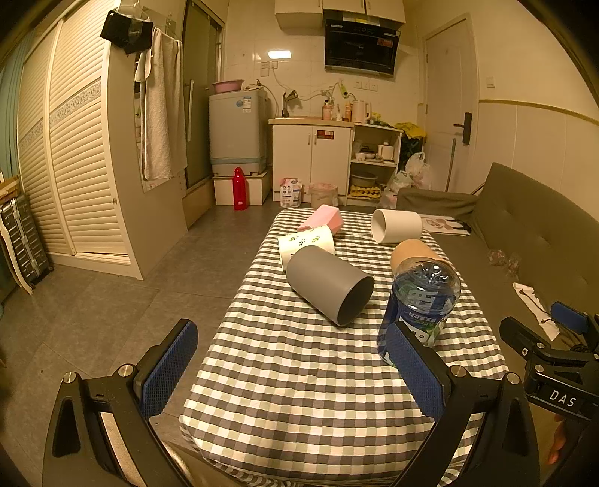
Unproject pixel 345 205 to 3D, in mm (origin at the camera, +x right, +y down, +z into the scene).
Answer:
(516, -484, 2093)

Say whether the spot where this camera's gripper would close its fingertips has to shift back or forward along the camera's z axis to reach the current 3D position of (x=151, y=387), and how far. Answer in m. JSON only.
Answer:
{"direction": "back", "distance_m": 0.070}

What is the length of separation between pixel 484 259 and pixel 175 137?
6.015 ft

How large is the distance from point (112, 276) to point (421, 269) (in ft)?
5.06

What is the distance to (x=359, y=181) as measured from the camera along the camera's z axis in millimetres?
2063

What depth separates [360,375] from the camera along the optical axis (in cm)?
21.0

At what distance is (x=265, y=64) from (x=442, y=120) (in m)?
1.81

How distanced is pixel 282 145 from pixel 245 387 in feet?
6.60

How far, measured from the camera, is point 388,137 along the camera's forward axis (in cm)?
191.9

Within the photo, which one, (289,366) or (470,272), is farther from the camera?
(470,272)

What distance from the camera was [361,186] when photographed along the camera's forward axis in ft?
6.84

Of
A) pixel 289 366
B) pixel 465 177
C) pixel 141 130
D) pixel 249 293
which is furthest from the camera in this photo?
pixel 465 177

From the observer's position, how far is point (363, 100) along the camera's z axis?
6.174 feet

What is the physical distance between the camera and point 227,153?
6.063 feet

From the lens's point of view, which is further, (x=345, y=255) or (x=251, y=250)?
(x=251, y=250)

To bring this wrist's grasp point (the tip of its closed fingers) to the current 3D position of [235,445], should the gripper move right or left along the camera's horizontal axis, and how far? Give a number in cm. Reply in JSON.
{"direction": "left", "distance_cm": 4.7}

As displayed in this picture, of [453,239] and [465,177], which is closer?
[453,239]

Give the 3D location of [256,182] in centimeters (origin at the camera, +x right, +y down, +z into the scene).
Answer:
(-30.8, -66.0, 196.3)

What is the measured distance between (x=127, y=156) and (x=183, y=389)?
1082 millimetres

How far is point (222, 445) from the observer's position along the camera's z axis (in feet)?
0.47

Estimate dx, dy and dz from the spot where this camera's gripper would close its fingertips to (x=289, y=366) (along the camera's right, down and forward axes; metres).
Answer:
(-0.002, 0.080, 0.091)

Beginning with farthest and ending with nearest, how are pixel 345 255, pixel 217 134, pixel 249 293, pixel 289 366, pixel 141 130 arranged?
1. pixel 217 134
2. pixel 141 130
3. pixel 345 255
4. pixel 249 293
5. pixel 289 366

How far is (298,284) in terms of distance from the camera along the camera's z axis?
0.29 metres

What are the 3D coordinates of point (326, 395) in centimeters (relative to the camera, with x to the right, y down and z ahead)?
(3.4, 13.3, 19.1)

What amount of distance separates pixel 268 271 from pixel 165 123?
1.22 metres

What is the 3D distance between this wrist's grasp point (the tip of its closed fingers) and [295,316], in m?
0.16

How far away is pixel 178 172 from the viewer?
1.43 m
